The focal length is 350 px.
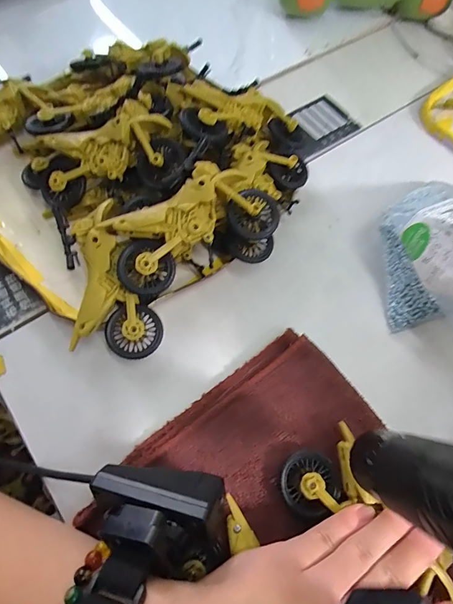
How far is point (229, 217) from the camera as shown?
25.5 cm

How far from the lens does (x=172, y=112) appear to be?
0.284m

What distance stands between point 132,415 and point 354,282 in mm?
199

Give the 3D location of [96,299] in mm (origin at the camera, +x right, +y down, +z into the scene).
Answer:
(-86, -2, 231)

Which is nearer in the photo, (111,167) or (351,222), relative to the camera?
(111,167)

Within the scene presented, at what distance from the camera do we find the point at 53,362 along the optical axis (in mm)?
255

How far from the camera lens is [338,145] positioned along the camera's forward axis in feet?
1.155

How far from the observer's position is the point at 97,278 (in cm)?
23.7

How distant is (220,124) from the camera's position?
0.271 metres

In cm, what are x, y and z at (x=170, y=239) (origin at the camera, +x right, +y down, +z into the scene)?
(-3.8, -4.2, 23.6)

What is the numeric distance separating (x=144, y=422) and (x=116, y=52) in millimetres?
308

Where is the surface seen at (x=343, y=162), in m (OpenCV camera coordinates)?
(0.117, -0.140, 0.346)

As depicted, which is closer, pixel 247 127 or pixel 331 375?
pixel 331 375

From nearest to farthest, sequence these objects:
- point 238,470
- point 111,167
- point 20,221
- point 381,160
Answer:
point 238,470
point 111,167
point 20,221
point 381,160

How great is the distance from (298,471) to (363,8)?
21.23 inches

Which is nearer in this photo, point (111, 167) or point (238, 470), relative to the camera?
point (238, 470)

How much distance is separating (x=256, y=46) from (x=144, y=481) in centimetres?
52.1

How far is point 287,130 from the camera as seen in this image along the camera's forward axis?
0.304 metres

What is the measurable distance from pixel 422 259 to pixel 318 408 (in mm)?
124

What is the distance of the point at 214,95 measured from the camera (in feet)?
0.918

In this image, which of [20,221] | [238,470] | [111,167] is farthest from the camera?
[20,221]

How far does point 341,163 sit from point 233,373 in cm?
23.8

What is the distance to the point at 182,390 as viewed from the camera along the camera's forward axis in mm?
251
